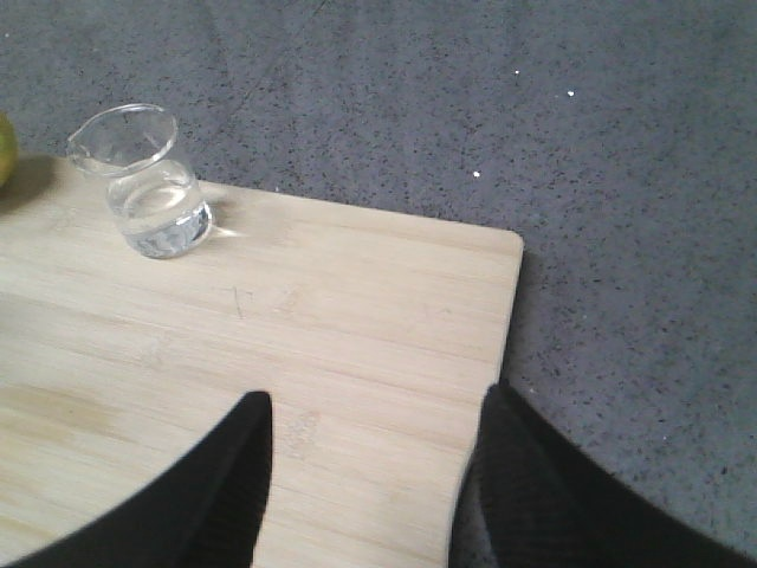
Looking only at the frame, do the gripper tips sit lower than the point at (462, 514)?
No.
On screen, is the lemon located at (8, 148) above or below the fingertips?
Above.
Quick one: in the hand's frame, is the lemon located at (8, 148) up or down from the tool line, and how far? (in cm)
Up 2.3 cm.
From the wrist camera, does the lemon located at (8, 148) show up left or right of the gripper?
Left.
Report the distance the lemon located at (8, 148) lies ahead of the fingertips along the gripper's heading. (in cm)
22.2 cm.
